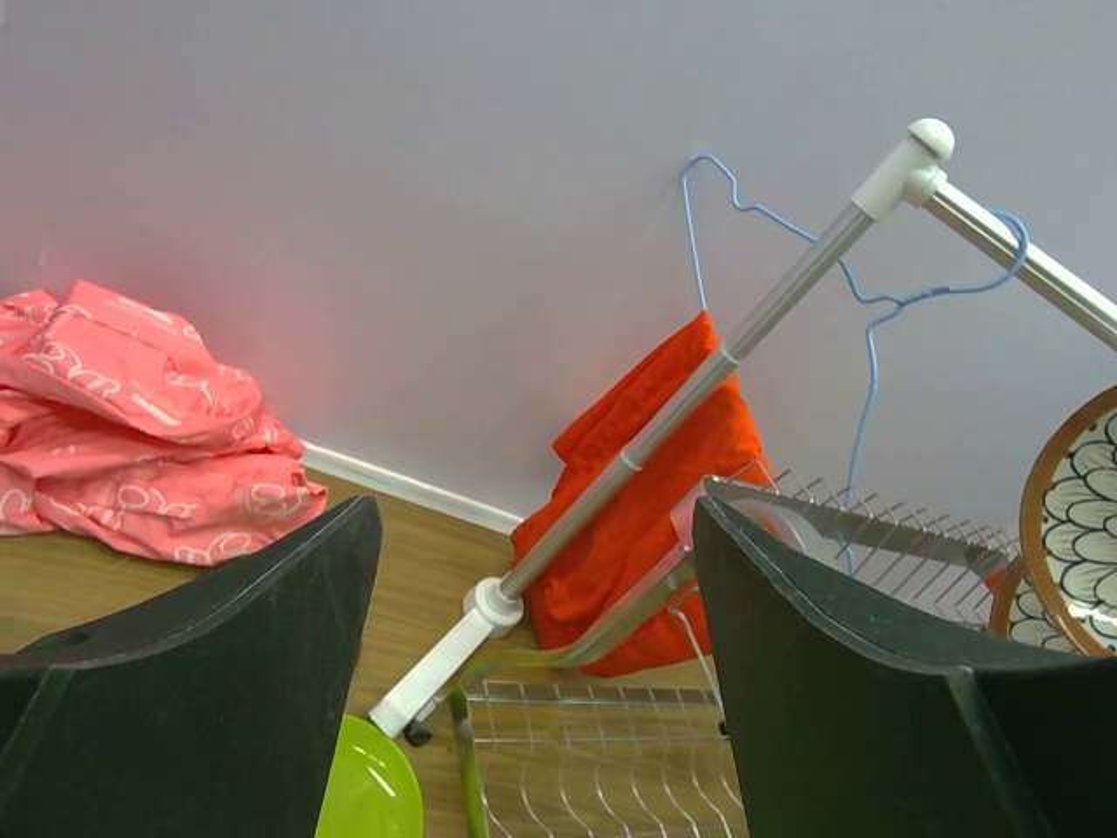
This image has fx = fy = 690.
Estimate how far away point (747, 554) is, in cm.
10.8
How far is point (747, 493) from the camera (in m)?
0.381
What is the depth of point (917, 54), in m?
0.550
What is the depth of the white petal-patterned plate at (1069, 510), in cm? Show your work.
Real size ≈ 13.1 cm
Edge pixels: (1069, 419), (1069, 638)
Size in the image = 638 − 419 = 219 px
Depth = focal length × real size / size in the image = 690 × 13.1 / 219 = 41.3 cm
